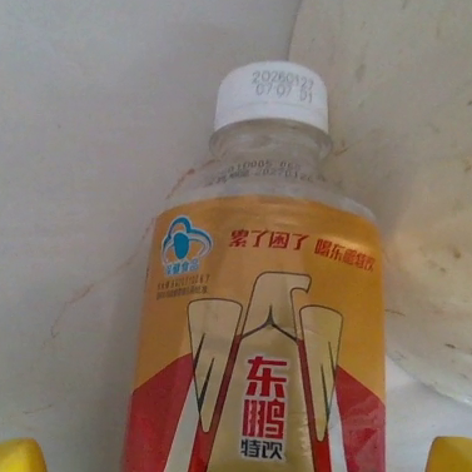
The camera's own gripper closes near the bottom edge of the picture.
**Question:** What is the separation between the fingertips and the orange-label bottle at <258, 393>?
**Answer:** The orange-label bottle at <258, 393> is 0.014 m away.

